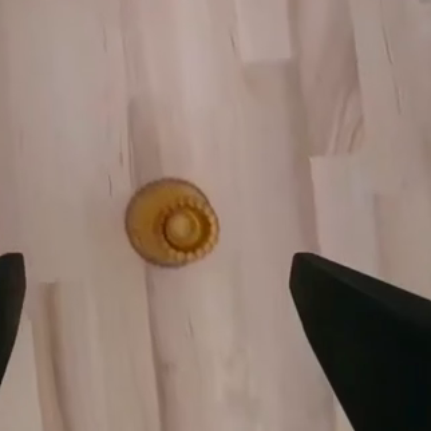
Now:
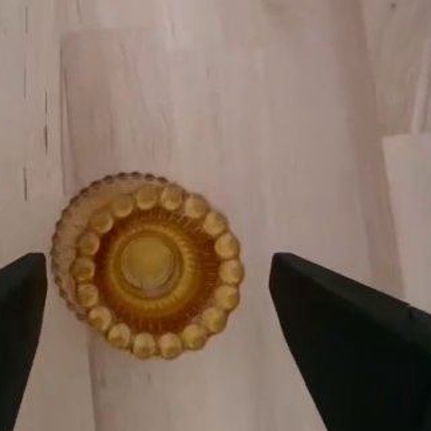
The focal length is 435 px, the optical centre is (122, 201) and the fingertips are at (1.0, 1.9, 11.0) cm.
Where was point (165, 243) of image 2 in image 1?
[187, 217]
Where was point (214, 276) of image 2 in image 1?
[208, 231]
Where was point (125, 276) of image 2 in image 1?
[176, 233]
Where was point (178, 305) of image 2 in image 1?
[194, 242]
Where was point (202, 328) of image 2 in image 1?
[203, 250]
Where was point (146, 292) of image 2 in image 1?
[180, 237]
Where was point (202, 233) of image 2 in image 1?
[203, 214]
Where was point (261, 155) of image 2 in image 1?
[240, 168]
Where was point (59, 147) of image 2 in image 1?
[128, 163]
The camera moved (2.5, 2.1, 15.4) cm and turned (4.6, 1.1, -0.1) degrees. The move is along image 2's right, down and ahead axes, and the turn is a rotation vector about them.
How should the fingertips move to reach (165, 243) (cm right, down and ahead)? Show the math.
Match in image 1: (187, 217)
Lens distortion: small, but the parallax is too slight for a reliable depth
Depth by eye ≈ 10.0 cm
Right of the camera = (x − centre x) × depth ÷ focal length = (165 − 122) × 10.0 ÷ 435 = 1.0 cm
Down from the camera = (y − centre y) × depth ÷ focal length = (243 − 201) × 10.0 ÷ 435 = 1.0 cm
Offset = (right, down, depth) − fingertips = (1.0, 1.0, 10.0) − (1.0, 1.9, 11.0) = (0.0, -0.9, -1.0) cm
Would the fingertips close on that exact spot? maybe
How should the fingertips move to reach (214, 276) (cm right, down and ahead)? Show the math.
Match in image 1: (208, 231)
Lens distortion: small, but the parallax is too slight for a reliable depth
Depth by eye ≈ 9.7 cm
Right of the camera = (x − centre x) × depth ÷ focal length = (214 − 122) × 9.7 ÷ 435 = 2.1 cm
Down from the camera = (y − centre y) × depth ÷ focal length = (276 − 201) × 9.7 ÷ 435 = 1.7 cm
Offset = (right, down, depth) − fingertips = (2.1, 1.7, 9.7) − (1.0, 1.9, 11.0) = (1.1, -0.2, -1.3) cm
Would the fingertips close on that exact spot? yes
